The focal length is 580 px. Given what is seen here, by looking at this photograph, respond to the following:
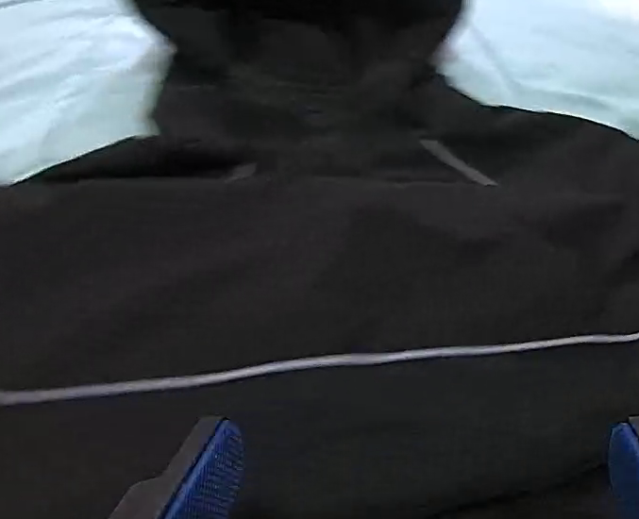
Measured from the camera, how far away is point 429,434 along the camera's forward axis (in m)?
0.18

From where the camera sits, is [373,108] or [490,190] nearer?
[490,190]

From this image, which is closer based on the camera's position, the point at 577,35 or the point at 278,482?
the point at 278,482

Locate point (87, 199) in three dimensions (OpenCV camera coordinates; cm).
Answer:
(-11.1, -2.8, 26.2)

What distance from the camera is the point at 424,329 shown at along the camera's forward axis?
0.21 m

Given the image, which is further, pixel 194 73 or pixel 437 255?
pixel 194 73

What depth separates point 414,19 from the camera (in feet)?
1.43

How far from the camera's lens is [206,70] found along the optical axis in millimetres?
403

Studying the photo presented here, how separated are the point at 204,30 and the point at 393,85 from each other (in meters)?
0.16

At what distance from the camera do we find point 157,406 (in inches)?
7.69

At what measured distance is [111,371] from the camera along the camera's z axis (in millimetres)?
205

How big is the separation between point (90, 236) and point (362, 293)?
124 mm

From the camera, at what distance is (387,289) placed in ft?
0.75

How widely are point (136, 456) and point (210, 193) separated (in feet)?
0.41

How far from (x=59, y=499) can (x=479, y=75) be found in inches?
14.77

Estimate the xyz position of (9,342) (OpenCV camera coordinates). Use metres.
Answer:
(-0.126, 0.032, 0.211)

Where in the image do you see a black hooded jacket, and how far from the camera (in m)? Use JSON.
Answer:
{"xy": [292, 282], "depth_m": 0.232}

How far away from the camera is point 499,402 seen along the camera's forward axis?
0.19 metres
